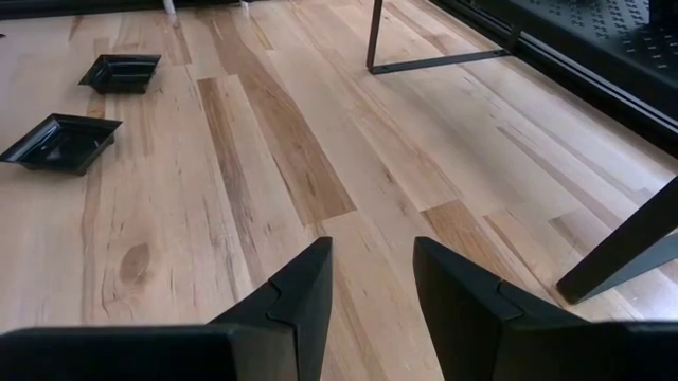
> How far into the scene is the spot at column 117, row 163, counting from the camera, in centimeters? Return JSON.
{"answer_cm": 27.8}
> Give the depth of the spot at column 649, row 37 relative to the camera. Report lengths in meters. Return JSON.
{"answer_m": 0.175}
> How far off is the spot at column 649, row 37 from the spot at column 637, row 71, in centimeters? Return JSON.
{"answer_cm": 4.4}
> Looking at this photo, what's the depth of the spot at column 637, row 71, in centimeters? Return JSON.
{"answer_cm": 15.1}
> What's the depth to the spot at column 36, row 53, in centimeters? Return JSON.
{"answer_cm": 39.0}
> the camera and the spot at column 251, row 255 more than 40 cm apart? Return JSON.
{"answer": false}
